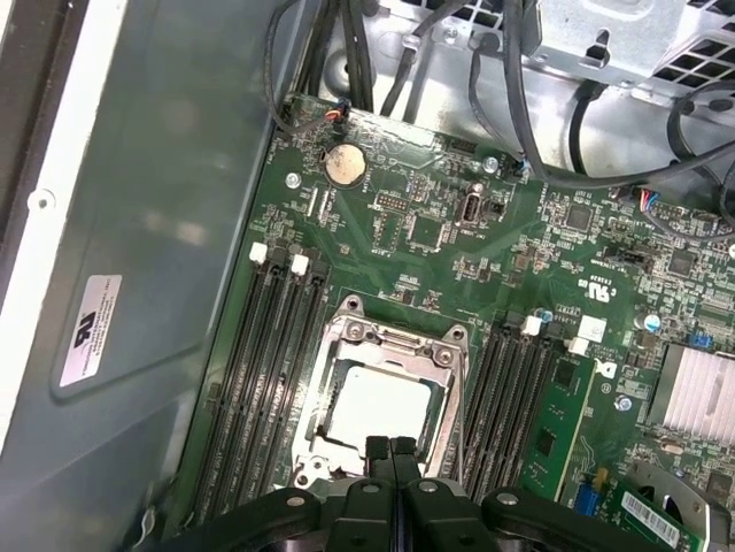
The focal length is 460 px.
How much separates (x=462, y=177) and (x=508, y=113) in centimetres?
4.9

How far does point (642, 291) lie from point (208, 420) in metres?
0.233

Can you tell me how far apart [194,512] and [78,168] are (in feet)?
0.668

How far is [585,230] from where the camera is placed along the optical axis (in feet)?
0.765

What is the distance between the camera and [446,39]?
0.798 ft

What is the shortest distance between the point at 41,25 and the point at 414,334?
18.2cm

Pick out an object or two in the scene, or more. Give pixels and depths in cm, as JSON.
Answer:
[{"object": "cpu", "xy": [380, 403], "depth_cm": 22.4}]

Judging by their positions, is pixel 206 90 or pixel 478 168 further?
pixel 478 168

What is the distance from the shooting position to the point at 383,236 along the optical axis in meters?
0.232

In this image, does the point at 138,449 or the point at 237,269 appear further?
the point at 237,269

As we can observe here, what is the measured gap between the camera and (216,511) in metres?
0.230

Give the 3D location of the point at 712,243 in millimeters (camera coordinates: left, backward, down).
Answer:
(-180, -234, -20)

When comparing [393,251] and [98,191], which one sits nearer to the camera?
[98,191]

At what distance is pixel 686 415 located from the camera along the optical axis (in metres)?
0.223

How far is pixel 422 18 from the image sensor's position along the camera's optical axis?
9.55 inches

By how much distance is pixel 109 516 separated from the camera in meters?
0.176

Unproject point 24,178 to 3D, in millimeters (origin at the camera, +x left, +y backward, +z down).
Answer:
(63, -83, -19)

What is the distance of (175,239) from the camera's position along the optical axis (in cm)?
15.9
